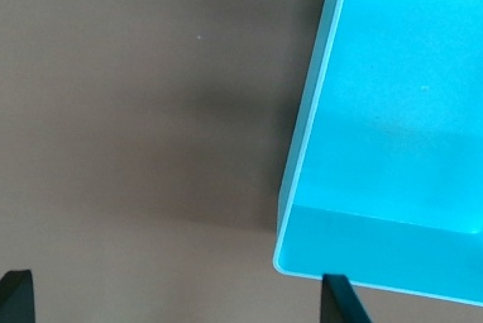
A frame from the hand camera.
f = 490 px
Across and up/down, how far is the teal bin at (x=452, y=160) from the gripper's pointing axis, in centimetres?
25.2 cm right and 2.9 cm down
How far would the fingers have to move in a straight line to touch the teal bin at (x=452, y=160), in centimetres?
About 40.7 cm
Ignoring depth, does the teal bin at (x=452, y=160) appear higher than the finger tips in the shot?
Yes
